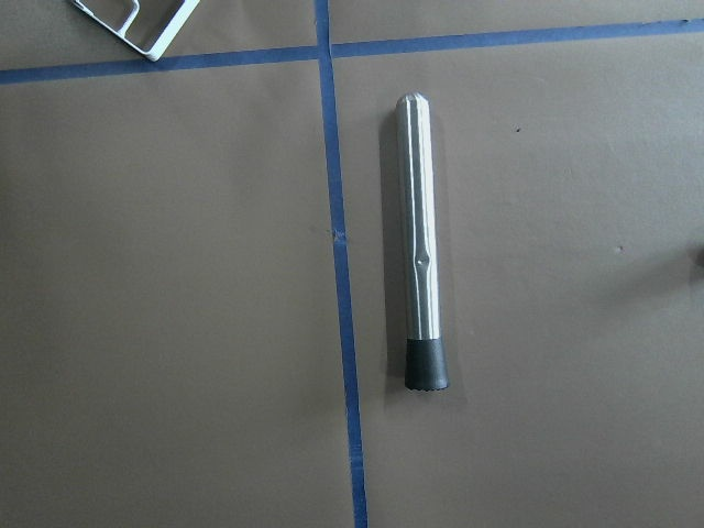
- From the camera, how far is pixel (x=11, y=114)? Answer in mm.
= 367
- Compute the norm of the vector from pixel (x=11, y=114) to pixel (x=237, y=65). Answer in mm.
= 167
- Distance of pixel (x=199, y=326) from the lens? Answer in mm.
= 374
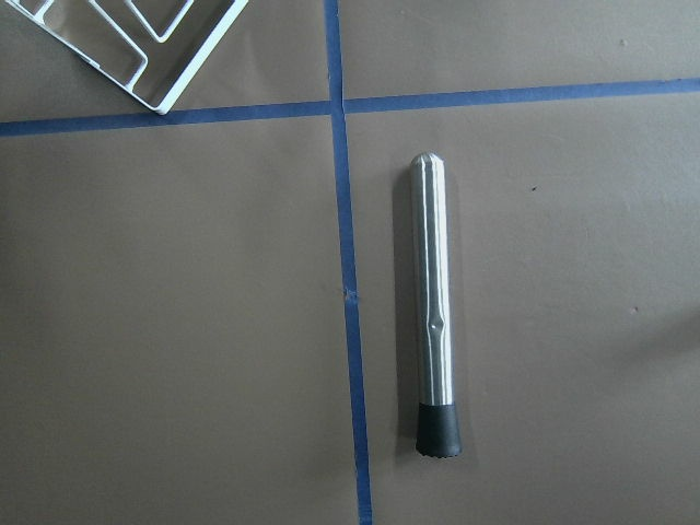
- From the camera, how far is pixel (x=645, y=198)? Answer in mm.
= 366
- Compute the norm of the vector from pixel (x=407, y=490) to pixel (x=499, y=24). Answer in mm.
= 341
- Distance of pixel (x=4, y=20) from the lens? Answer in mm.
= 351
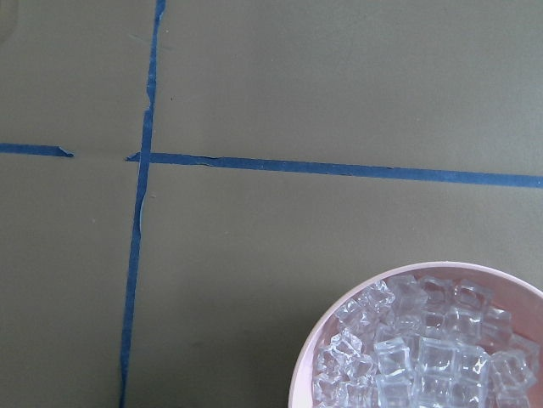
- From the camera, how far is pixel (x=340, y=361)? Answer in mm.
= 301
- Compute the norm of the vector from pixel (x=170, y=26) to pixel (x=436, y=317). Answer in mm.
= 352
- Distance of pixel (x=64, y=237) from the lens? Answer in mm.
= 388
